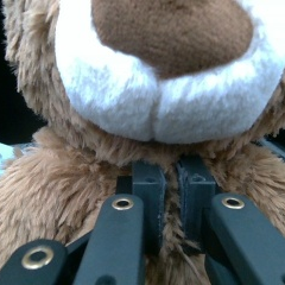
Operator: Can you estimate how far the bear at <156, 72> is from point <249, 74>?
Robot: approximately 3 centimetres
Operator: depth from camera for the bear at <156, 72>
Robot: approximately 8 centimetres
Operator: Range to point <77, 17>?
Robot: approximately 8 centimetres
